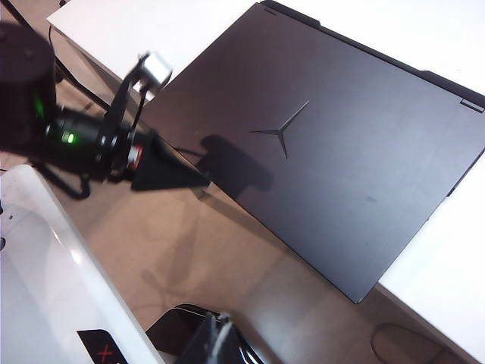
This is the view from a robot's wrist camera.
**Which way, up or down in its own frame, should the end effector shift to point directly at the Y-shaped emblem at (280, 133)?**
Move down.

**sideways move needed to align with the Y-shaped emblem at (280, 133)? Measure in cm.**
For the Y-shaped emblem at (280, 133): 4.2 cm right.

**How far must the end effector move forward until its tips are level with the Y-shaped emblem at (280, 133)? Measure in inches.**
The Y-shaped emblem at (280, 133): 12.1 in.

